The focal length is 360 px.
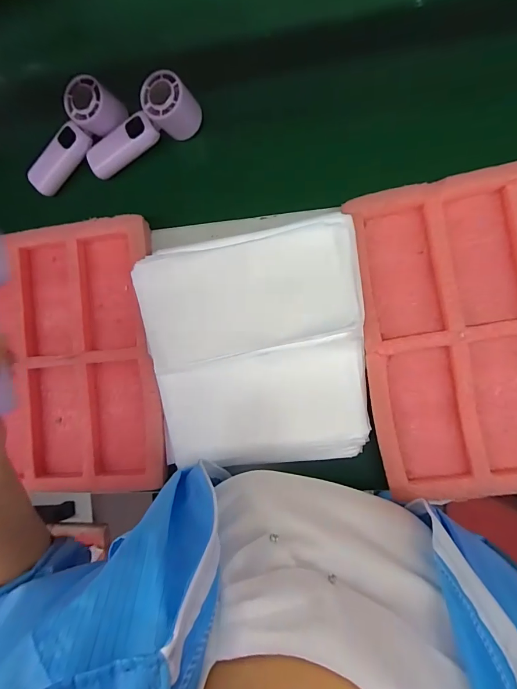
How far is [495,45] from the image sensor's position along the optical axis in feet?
1.848

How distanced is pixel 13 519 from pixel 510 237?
21.83 inches

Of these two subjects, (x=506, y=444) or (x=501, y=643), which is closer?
(x=501, y=643)

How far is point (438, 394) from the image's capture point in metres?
0.404

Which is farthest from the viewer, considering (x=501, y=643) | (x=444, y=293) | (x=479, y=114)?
(x=479, y=114)

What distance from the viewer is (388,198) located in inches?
15.87

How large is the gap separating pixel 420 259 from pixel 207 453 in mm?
329

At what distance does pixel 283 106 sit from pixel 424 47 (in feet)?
0.833

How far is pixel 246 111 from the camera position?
725 millimetres

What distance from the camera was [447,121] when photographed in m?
0.647

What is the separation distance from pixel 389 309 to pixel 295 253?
122mm

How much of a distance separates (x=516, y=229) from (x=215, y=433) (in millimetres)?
394

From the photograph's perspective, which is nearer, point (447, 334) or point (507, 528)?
point (447, 334)

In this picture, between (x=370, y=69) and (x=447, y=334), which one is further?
(x=370, y=69)

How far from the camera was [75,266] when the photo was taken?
45.8 centimetres

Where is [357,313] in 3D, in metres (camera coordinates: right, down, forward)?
(0.101, -0.032, 0.370)

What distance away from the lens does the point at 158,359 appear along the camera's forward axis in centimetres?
41.3

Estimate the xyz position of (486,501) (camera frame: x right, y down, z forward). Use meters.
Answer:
(0.623, 0.427, 0.988)

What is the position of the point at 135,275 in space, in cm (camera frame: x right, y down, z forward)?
(-14.1, -7.8, 41.2)

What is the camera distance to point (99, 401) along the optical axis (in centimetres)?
46.0

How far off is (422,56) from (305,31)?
8.13 inches

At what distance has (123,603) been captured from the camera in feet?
0.711

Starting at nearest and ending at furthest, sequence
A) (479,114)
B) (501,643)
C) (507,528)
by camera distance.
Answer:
(501,643)
(479,114)
(507,528)
